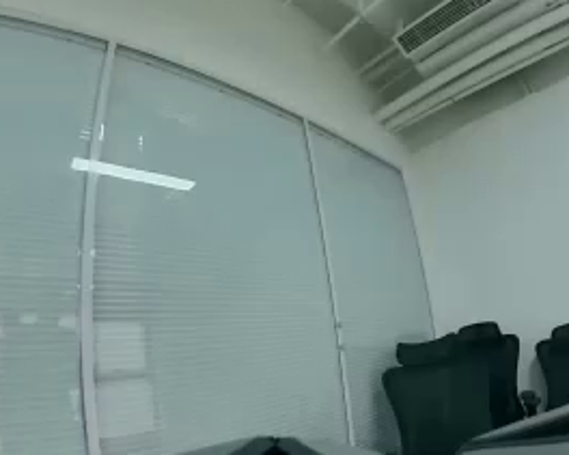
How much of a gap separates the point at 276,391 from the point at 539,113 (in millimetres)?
2590

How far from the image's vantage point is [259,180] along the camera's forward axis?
57.50 inches

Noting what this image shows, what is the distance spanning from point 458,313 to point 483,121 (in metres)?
1.493

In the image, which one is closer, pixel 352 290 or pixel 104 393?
pixel 104 393

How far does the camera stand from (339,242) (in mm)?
1694

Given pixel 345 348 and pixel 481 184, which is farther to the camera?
pixel 481 184

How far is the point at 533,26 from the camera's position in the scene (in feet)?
5.174

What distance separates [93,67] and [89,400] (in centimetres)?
115.9

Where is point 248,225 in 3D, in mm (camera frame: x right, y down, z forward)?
(-145, -10, 1327)

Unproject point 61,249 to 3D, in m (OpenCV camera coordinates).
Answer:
(-0.639, 0.047, 0.820)

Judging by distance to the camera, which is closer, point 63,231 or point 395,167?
point 63,231

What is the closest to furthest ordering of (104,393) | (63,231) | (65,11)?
(104,393) → (63,231) → (65,11)

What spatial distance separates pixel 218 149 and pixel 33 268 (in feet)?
2.795

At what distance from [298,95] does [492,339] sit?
1.913 m

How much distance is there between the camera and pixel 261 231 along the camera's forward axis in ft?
4.457

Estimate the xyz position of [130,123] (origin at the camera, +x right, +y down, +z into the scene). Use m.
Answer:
(-0.558, -0.392, 1.119)

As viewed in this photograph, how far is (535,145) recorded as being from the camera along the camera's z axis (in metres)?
2.038

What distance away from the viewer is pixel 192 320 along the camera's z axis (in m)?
1.023

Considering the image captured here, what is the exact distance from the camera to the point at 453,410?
124.6 cm

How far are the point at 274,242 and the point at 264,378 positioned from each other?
565 mm

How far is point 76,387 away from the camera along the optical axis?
71.3cm

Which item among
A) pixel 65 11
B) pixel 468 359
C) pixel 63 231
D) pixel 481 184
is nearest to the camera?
pixel 63 231

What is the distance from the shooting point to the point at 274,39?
6.529 feet
